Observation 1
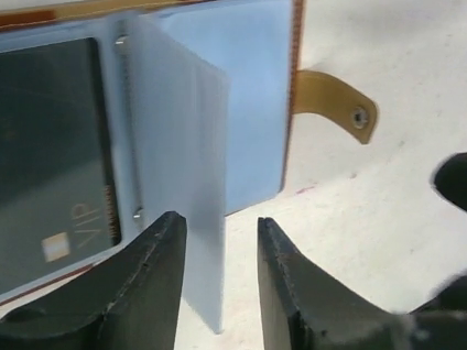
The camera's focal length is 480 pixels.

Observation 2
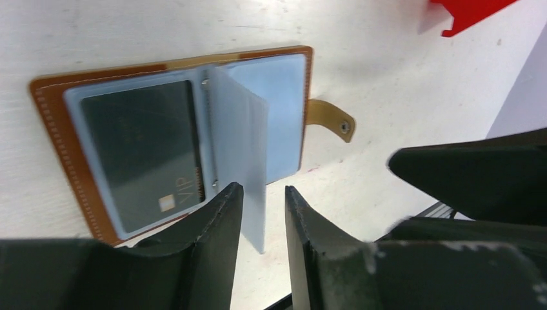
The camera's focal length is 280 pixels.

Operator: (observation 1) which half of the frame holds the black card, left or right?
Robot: left
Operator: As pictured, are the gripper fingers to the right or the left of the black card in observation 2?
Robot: right
